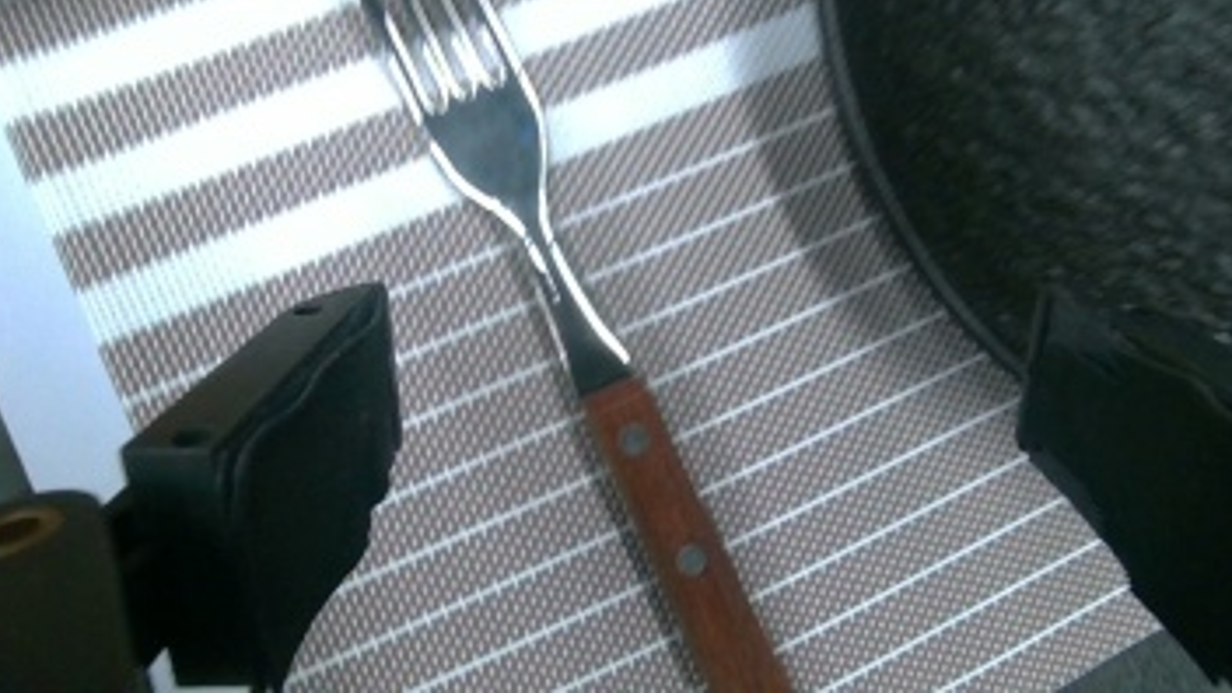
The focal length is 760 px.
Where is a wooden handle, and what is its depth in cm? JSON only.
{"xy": [736, 659], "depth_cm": 15.4}
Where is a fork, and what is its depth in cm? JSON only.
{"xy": [463, 82], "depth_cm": 15.6}
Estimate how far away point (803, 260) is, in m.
0.17
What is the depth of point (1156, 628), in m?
0.17
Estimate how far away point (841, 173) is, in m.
0.17
